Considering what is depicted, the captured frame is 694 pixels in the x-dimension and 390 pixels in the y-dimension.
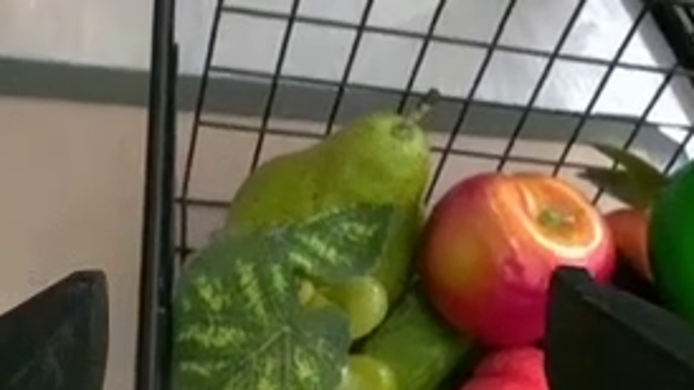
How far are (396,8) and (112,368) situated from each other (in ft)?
0.934

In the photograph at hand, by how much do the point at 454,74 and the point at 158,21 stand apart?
258 millimetres

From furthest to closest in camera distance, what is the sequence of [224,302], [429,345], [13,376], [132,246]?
[132,246] → [429,345] → [224,302] → [13,376]

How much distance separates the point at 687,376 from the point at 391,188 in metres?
0.212

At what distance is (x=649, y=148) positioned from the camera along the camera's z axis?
1.592 feet

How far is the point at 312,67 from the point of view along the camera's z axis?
0.444 metres

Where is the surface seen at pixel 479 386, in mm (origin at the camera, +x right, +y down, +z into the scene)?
(46, 67, 299)

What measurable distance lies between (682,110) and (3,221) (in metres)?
0.397

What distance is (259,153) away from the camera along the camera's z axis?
382 millimetres

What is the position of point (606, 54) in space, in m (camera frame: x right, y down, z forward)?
(0.161, -0.088, 0.530)

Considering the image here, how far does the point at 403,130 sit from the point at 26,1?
9.09 inches

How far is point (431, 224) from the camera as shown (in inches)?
11.90

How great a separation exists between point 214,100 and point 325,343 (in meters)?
0.218

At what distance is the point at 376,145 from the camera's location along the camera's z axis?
289 mm

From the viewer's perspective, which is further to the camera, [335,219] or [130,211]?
[130,211]

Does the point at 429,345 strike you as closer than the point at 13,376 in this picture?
No

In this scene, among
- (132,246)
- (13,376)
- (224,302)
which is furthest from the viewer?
(132,246)

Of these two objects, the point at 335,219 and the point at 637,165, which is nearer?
the point at 335,219

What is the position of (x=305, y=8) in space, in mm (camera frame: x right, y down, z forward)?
(-25, -107, 469)

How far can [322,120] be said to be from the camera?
41.9cm

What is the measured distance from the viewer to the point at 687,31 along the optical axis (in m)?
0.552

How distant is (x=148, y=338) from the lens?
18.7 cm

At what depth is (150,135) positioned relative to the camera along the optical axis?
22.1 centimetres
